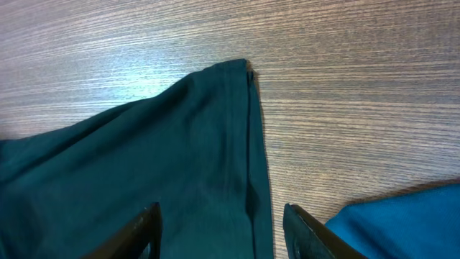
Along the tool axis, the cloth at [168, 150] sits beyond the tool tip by 0.118 m.
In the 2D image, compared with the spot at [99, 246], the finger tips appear higher.
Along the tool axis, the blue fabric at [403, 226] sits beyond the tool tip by 0.038 m.
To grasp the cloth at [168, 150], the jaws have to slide left.
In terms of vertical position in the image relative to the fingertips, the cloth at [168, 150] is further up.
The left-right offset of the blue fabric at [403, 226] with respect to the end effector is 0.113 m to the right.
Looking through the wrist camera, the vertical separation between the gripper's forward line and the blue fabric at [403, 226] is 0.048 m down.
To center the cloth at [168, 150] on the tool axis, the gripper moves 0.056 m to the left and 0.038 m down.
